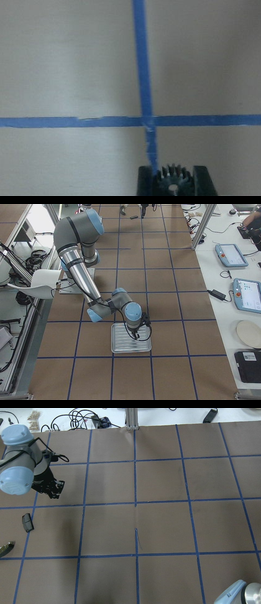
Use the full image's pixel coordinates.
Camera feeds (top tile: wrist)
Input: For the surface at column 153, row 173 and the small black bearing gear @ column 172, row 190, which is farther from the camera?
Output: the surface at column 153, row 173
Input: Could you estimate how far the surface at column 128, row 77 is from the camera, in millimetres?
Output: approx. 247 millimetres
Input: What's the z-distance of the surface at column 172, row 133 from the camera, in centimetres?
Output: approx. 25.7 centimetres
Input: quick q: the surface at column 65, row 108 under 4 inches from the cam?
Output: no
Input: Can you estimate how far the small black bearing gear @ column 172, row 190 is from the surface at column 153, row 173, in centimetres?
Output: approx. 13.2 centimetres
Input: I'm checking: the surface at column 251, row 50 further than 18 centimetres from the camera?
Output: yes
